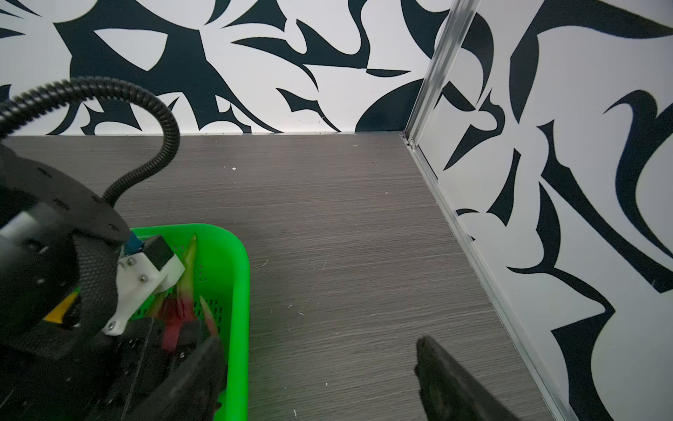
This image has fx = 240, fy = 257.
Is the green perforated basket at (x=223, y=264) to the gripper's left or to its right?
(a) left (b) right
(a) left

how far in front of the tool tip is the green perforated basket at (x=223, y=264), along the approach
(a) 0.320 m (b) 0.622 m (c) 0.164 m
(c) 0.164 m

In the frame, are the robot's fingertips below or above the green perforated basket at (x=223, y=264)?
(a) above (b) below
(b) below

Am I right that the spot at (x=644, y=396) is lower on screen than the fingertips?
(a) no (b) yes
(b) yes

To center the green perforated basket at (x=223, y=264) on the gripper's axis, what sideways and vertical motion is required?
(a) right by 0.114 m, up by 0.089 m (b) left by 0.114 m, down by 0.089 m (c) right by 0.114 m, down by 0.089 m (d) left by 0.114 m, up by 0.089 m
(b) left by 0.114 m, down by 0.089 m

